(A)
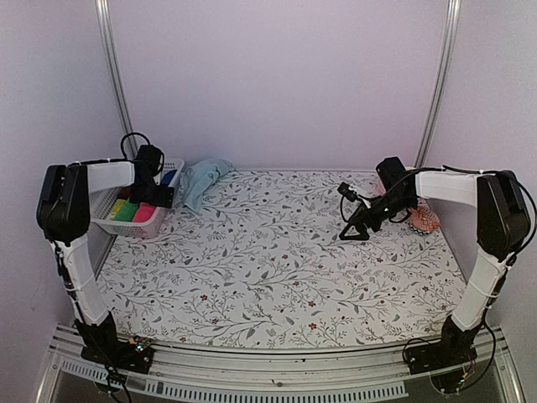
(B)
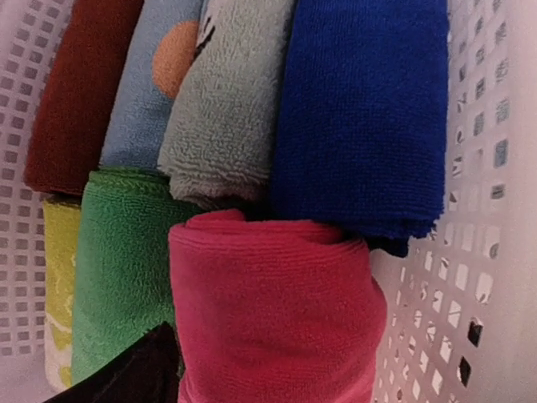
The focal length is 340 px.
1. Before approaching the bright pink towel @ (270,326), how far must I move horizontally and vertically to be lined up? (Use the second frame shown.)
Left 0.5 in; up 0.3 in
